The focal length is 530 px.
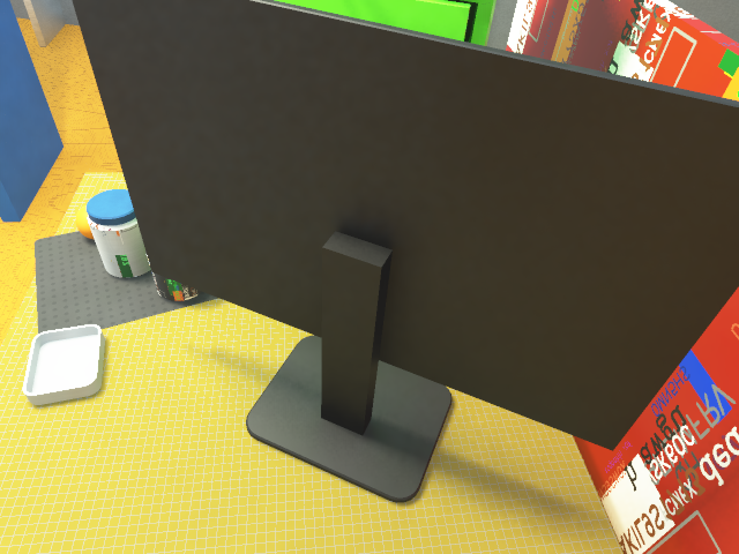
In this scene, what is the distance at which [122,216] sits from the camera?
728 millimetres

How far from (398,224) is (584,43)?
1.437 feet

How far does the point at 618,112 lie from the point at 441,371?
301 mm

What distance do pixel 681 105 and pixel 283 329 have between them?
0.565 meters

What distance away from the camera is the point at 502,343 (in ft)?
1.560

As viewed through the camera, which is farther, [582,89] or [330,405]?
[330,405]

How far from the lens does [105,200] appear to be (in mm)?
749

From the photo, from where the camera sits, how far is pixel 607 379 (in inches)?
17.78

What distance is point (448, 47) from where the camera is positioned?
33.4cm

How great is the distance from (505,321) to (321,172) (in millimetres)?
201

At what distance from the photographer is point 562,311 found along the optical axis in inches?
16.77

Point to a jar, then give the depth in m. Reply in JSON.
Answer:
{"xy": [117, 233], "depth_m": 0.737}

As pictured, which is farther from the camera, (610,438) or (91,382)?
(91,382)

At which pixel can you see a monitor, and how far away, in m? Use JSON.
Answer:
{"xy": [427, 215], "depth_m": 0.421}

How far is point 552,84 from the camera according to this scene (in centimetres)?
32.3

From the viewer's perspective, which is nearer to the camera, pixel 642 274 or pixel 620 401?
pixel 642 274

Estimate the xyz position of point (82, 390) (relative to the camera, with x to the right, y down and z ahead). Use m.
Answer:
(-0.347, 0.138, 0.641)

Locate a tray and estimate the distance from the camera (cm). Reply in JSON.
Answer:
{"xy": [65, 365], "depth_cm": 67.7}

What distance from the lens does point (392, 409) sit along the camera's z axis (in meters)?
0.655

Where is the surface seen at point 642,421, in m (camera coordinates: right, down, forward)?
(0.306, 0.162, 0.593)
